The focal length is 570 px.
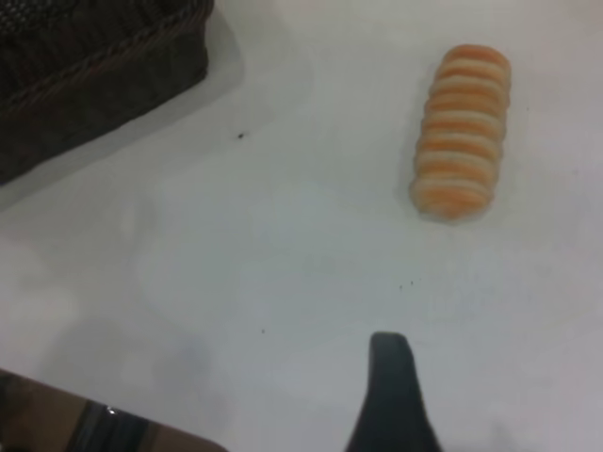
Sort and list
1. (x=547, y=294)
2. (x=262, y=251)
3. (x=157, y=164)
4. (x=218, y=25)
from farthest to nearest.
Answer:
(x=218, y=25), (x=157, y=164), (x=262, y=251), (x=547, y=294)

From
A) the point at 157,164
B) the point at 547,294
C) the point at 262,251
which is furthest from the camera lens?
the point at 157,164

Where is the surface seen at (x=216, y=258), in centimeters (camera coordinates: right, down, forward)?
(-6.6, 2.3, 46.9)

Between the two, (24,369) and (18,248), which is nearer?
(24,369)

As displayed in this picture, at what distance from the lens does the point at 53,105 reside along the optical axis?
450 millimetres

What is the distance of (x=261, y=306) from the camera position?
45.0 centimetres

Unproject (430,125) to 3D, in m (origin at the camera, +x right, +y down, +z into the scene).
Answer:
(0.103, -0.082, 0.445)

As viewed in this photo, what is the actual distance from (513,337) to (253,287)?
0.197 m

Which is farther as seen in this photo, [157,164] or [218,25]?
[218,25]

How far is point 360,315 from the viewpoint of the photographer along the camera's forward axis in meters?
0.438

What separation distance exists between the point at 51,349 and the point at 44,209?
0.124m

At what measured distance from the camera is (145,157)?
1.673 feet

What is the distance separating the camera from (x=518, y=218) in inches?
17.60

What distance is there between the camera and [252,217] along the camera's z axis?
0.477m

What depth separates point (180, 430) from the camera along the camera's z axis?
427 millimetres

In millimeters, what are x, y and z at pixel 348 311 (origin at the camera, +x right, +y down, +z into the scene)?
(39, 62, 440)

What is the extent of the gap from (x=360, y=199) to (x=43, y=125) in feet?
0.863

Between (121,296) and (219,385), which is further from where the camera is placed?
(121,296)

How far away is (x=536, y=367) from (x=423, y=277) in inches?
3.93

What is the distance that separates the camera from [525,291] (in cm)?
42.8

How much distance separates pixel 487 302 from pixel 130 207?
302 millimetres

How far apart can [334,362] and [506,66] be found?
0.264 m

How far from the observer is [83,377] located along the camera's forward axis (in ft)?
1.477
